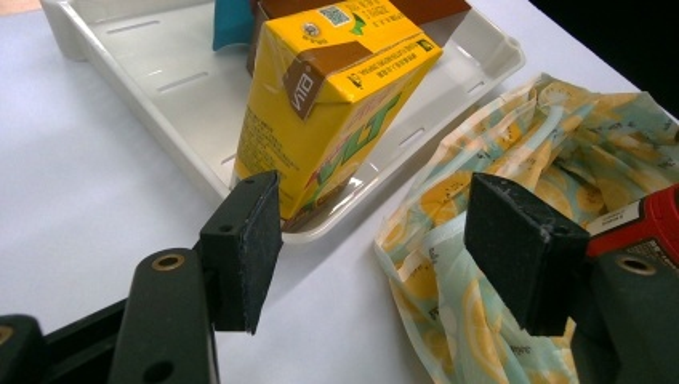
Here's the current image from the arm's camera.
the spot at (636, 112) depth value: 0.250m
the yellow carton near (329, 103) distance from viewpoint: 0.114m
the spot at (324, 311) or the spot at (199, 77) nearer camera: The spot at (324, 311)
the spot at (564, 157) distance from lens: 0.312m
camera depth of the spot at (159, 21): 0.237m
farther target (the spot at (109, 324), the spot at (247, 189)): The spot at (247, 189)
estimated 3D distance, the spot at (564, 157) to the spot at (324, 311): 0.264m
